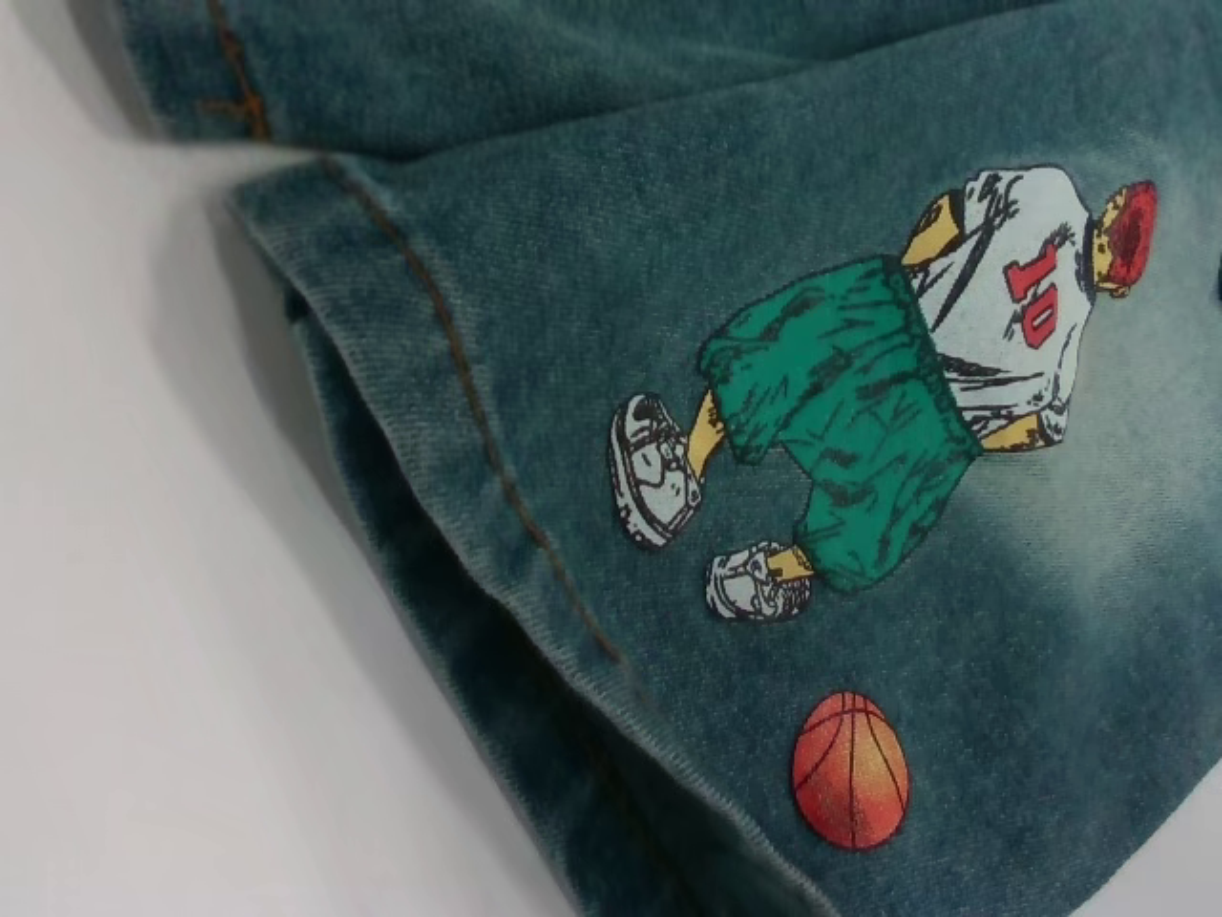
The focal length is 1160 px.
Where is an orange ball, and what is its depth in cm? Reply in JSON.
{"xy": [850, 770], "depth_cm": 20.9}
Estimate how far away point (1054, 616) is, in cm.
24.3
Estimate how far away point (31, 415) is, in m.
0.15
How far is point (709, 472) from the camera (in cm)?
20.3
